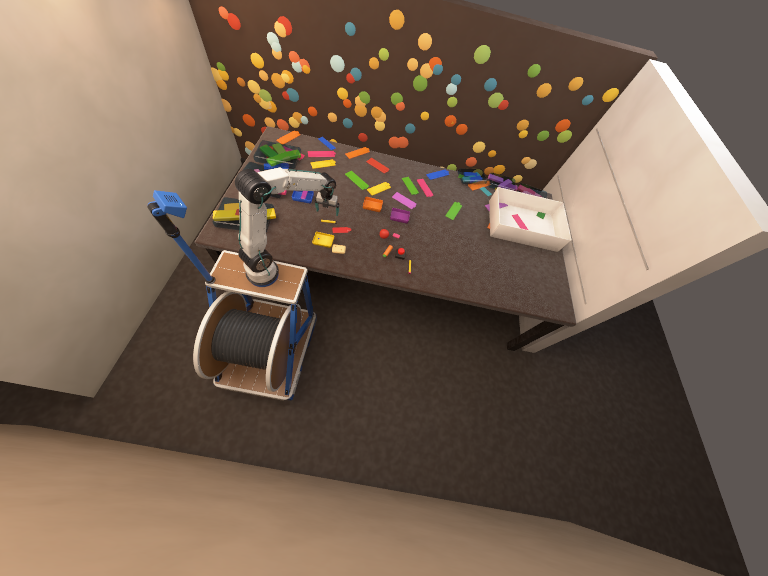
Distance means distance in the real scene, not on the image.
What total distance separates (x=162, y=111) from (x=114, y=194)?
714 mm

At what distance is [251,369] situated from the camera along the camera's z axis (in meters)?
2.06

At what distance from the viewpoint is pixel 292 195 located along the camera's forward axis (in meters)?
2.07

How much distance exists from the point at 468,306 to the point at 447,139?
5.169 feet

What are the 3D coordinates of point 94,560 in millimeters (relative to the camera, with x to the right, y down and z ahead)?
(-467, 439, 456)

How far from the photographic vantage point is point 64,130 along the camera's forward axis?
1.46 m

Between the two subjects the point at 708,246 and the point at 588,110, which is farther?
the point at 588,110

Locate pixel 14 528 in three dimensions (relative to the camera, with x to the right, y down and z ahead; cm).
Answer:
(-66.5, 43.3, 51.0)

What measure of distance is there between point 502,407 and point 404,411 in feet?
2.72

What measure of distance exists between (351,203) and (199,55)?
171.7 cm

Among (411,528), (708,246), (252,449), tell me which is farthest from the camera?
(252,449)

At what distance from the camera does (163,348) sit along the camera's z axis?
7.140 ft

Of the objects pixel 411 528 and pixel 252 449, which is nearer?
pixel 411 528

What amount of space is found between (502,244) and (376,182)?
1.11m

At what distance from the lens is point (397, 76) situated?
2.24 meters

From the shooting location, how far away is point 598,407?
8.064ft

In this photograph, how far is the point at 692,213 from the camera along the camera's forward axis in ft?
4.62

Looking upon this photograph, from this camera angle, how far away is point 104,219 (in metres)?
1.77

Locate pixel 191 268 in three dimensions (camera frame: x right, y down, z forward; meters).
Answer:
(-1.714, -0.174, 2.520)

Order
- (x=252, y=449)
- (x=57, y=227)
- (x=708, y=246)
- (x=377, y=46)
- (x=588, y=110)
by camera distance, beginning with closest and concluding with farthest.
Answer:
1. (x=708, y=246)
2. (x=57, y=227)
3. (x=252, y=449)
4. (x=377, y=46)
5. (x=588, y=110)

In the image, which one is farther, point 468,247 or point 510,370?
point 510,370

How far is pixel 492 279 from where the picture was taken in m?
2.01

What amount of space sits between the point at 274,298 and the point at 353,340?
3.166 ft
